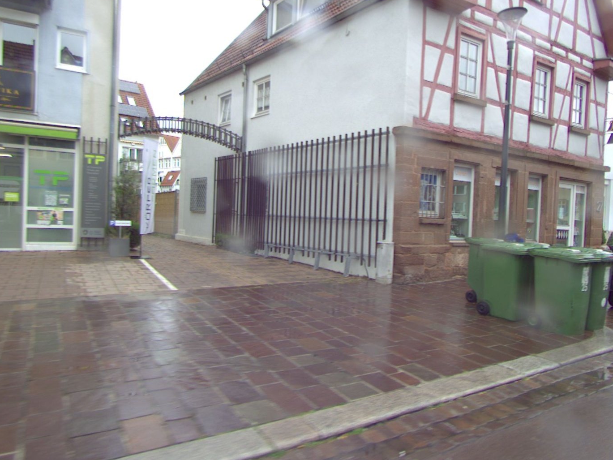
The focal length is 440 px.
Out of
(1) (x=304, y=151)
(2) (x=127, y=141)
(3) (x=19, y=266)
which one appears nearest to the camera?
(3) (x=19, y=266)

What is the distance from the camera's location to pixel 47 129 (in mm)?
10807

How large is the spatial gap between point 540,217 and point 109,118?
39.0 ft

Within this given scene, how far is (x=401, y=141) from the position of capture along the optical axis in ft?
29.7

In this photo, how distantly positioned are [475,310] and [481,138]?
5.03 m

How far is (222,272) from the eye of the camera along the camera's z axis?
9078 millimetres

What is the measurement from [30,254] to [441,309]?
9.99 m

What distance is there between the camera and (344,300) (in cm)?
1001

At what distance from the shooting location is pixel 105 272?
8376mm

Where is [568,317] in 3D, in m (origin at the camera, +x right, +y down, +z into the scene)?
(3.44, 1.11, 5.99)

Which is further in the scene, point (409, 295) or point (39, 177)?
point (39, 177)

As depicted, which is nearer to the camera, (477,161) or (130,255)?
(477,161)

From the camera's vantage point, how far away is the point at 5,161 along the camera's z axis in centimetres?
1697

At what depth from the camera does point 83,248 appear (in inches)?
448

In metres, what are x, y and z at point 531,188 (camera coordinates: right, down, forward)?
(6.14, -1.10, 12.37)

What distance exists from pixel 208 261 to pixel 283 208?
8.32 ft

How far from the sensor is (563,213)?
1311 cm

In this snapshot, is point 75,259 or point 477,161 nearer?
point 75,259

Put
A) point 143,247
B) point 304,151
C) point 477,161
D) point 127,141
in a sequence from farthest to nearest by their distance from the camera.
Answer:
point 127,141
point 143,247
point 304,151
point 477,161

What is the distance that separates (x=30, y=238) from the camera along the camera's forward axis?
36.3 ft

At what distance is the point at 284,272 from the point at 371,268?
6.10ft

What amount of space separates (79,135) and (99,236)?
2.62 m

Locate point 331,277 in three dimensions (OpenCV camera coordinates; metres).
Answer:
(0.58, 1.08, 10.42)
